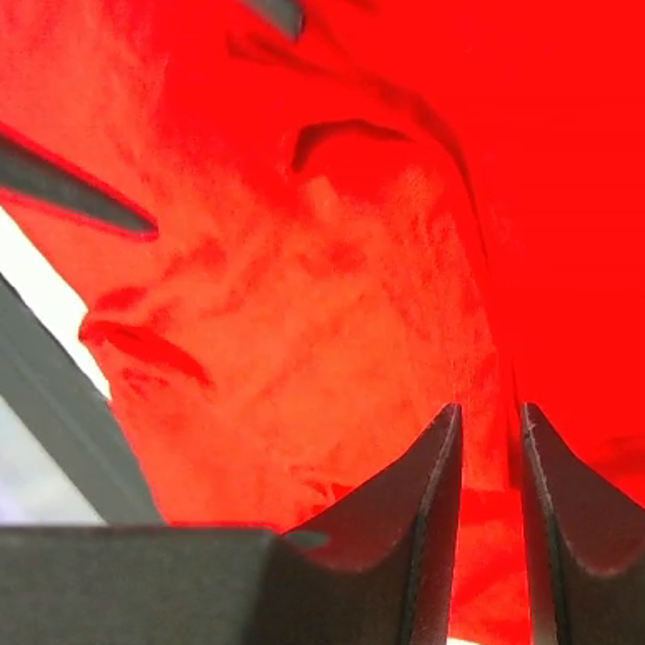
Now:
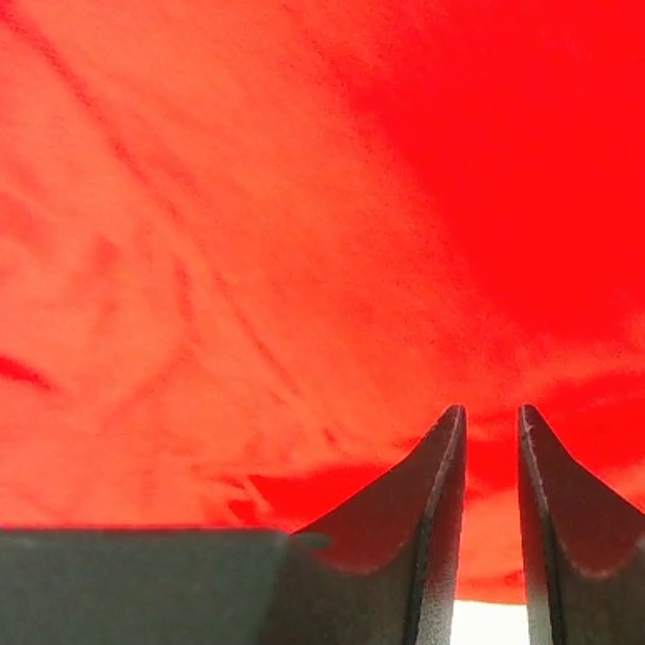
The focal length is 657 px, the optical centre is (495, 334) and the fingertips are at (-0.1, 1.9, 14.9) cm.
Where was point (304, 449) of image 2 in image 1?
[371, 461]
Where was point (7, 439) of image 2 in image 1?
[178, 425]
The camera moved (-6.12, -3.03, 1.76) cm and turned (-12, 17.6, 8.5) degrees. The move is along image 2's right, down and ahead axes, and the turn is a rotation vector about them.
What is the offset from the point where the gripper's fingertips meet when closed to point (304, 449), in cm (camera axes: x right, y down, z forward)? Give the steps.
Match in image 1: (371, 461)
Lens distortion: small
Without the rotation = (371, 461) rotated by (12, -17.6, -8.5) degrees = (160, 362)
Disparity in x = 160 - 304 = -144 px
Pixels from centre = 160 - 495 = -335 px
Depth = (focal length * move right - pixels from centre * move ahead) / disparity = (657 * (-6.12) - (-335) * 1.76) / (-144) = (-4020.84 - (-589.6)) / (-144) = -3431.24 / (-144) = 23.8 cm
Right of the camera = (x - centre x) * depth / focal length = (304 - 495) * 23.8 / 657 = -6.9 cm
Down from the camera = (y - centre y) * depth / focal length = (449 - 334) * 23.8 / 657 = 4.2 cm
Offset = (right, down, depth) - fingertips = (-6.9, 4.2, 23.8) - (-0.1, 1.9, 14.9) = (-6.8, 2.3, 8.9) cm
If I closed now, would that point be between the fingertips? no
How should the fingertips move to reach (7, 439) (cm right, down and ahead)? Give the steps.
Match in image 1: (178, 425)
Lens distortion: small
Without the rotation = (178, 425) rotated by (12, -17.6, -8.5) degrees = (-104, 364)
Disparity in x = -104 - 7 = -111 px
Pixels from centre = -104 - 495 = -599 px
Depth = (focal length * move right - pixels from centre * move ahead) / disparity = (657 * (-6.12) - (-599) * 1.76) / (-111) = (-4020.84 - (-1054.24)) / (-111) = -2966.6 / (-111) = 26.7 cm
Right of the camera ≈ -20.1 cm
Down from the camera ≈ 4.3 cm
Offset = (right, down, depth) - fingertips = (-20.1, 4.3, 26.7) - (-0.1, 1.9, 14.9) = (-20.0, 2.4, 11.8) cm
If I closed now, would that point be between the fingertips? no
